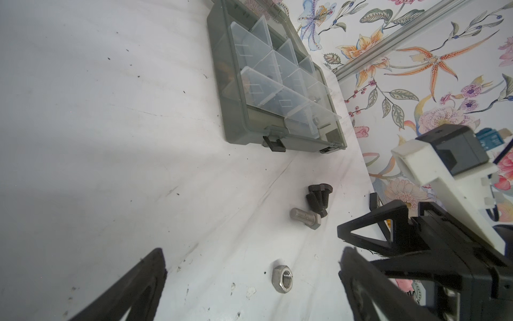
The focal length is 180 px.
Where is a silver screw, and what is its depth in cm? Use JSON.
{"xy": [305, 218], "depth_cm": 26.9}
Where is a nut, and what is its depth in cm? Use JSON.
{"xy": [282, 279], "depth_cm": 20.9}
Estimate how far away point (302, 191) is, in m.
0.313
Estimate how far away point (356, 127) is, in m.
0.732
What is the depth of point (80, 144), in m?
0.131
